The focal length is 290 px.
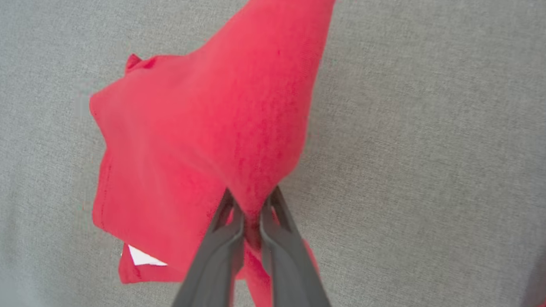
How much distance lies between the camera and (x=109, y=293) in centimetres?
24.9

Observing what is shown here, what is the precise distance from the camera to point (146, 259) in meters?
0.21

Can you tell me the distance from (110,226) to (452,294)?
0.24 m

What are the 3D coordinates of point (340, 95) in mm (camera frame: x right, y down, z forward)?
(48, -41, 212)

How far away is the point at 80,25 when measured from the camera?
27.3 cm

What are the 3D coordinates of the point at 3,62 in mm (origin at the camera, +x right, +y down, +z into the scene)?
(-293, -99, 296)

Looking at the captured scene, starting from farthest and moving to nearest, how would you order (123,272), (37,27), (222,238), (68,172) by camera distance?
(37,27) > (68,172) > (123,272) > (222,238)

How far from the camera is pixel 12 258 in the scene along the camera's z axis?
0.28m

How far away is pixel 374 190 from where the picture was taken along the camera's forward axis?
0.20 m

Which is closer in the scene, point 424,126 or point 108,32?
point 424,126

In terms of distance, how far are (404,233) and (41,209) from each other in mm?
319

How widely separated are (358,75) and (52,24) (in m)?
0.30

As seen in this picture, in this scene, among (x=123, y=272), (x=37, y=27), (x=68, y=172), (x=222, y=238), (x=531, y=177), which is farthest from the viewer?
(x=37, y=27)

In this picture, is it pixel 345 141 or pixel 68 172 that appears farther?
pixel 68 172

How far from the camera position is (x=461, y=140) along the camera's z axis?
19.3 cm

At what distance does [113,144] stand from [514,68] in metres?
0.28

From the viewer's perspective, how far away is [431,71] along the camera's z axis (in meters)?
0.20

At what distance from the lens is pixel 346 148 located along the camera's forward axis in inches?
8.11

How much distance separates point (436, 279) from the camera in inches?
7.42

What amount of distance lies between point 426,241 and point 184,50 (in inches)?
9.12

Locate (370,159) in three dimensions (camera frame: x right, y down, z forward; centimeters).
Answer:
(6.7, 0.4, 20.2)

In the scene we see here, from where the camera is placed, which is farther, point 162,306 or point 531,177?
point 162,306
